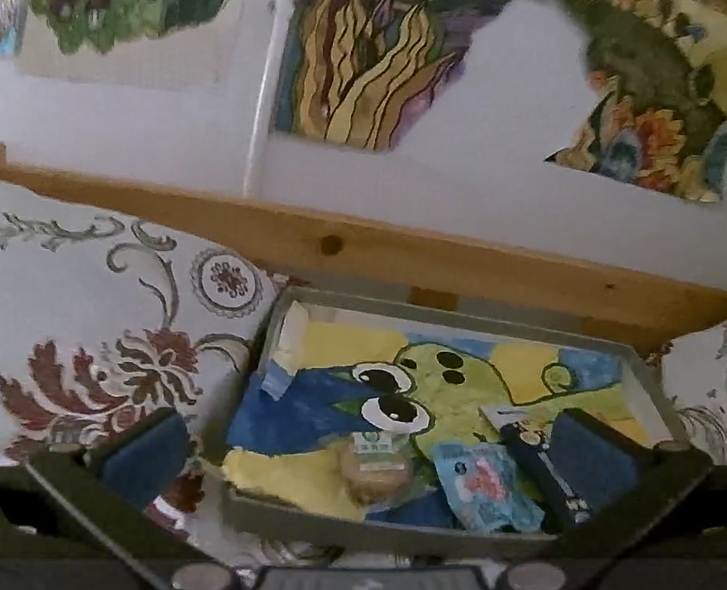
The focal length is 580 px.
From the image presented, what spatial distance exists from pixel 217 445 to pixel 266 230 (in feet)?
0.757

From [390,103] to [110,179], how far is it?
0.295m

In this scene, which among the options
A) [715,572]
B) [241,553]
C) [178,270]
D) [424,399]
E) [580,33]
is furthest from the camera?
[580,33]

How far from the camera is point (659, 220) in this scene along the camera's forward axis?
1.972ft

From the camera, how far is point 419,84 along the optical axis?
555 mm

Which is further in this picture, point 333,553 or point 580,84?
point 580,84

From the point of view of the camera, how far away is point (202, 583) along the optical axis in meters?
0.059

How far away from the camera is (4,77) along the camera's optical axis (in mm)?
533

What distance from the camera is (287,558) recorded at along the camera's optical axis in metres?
0.339

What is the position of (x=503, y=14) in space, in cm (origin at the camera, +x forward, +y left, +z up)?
(53.1, -14.6, 29.1)

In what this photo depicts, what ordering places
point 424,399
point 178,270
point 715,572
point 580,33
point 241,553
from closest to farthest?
point 715,572 → point 241,553 → point 178,270 → point 424,399 → point 580,33

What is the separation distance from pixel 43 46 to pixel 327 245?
1.318 ft

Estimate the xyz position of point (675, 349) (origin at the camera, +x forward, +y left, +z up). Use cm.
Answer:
(51.2, -31.3, -5.7)

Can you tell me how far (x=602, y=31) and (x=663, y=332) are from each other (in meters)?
0.336

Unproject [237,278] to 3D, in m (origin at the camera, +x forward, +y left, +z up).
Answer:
(0.472, 0.106, 0.014)

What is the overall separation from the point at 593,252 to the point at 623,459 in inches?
22.04

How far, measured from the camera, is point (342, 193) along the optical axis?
0.589 meters

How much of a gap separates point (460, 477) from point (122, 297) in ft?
0.890

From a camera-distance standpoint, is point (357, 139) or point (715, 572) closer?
point (715, 572)

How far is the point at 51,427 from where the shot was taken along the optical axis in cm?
30.6

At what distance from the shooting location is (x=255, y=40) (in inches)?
21.03

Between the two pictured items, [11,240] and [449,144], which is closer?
[11,240]

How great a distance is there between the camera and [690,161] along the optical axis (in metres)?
0.580
